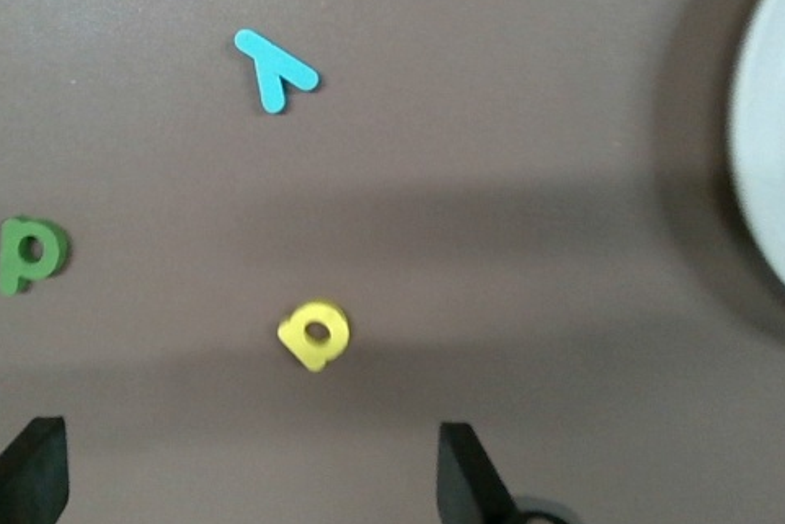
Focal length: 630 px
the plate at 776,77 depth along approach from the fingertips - 7 centimetres
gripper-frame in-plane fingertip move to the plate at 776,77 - 18 centimetres to the right / 10 centimetres up
